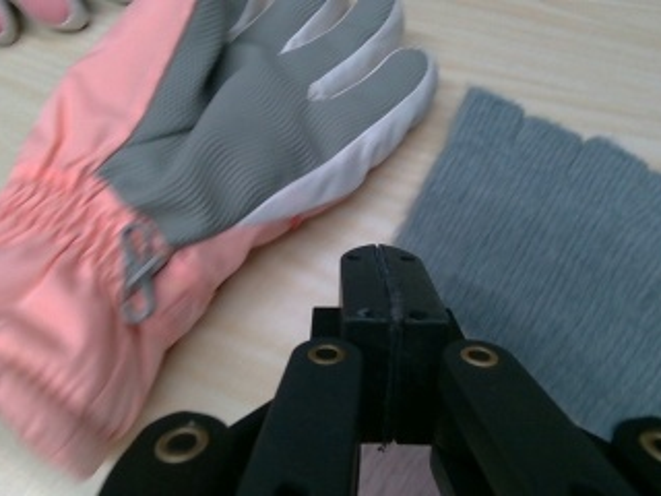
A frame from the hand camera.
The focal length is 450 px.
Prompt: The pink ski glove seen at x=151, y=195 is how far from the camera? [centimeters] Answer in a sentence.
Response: The camera is separated from the pink ski glove seen at x=151, y=195 by 13.1 cm.

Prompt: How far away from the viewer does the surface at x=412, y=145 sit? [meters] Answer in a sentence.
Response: Seen from the camera, the surface at x=412, y=145 lies at a depth of 0.183 m.

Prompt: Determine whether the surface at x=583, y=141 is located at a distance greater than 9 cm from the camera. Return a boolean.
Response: True

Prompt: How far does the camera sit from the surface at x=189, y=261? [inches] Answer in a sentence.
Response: The surface at x=189, y=261 appears at a camera distance of 5.3 in.

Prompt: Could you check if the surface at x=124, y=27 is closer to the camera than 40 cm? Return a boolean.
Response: True

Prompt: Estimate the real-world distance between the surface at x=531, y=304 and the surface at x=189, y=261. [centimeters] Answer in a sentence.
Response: Between the surface at x=531, y=304 and the surface at x=189, y=261, the distance is 11.2 cm.

